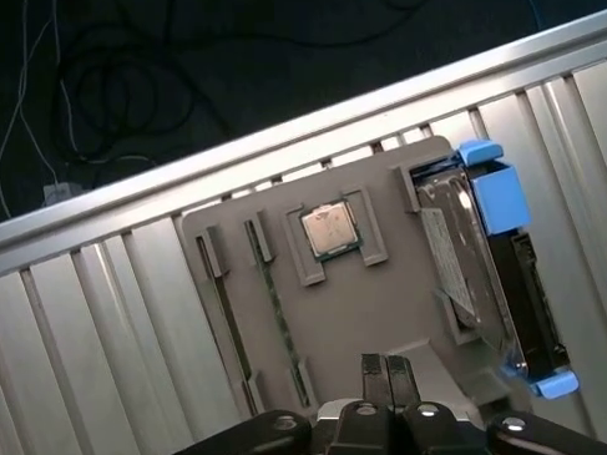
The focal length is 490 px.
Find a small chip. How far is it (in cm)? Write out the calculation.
Location: (330, 228)
Opposite edges: (321, 205), (339, 252)
Size in the image = √((339 - 321)² + (252 - 205)²) = 50 px
Physical size ≈ 3.7 cm
Distance = focal length × physical size / size in the image = 490 × 3.7 / 50 = 36.3 cm
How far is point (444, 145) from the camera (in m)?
0.370
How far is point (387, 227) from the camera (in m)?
0.366
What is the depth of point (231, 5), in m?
1.205
